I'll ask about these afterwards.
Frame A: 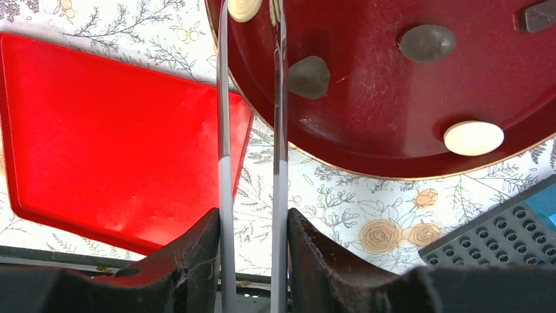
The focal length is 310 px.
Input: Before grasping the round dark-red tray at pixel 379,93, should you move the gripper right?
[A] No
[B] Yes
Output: B
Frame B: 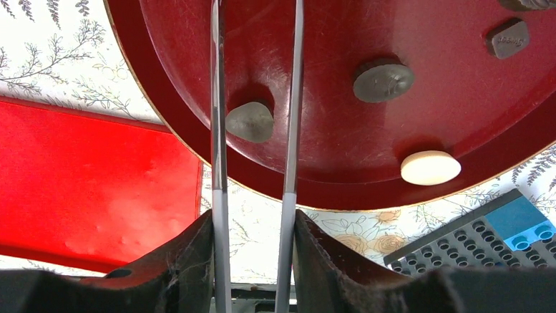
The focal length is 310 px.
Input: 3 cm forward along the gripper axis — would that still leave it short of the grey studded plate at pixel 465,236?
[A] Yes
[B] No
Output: A
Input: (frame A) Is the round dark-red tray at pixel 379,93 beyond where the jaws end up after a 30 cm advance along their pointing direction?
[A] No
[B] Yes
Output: A
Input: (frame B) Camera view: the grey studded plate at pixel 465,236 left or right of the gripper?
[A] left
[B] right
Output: B
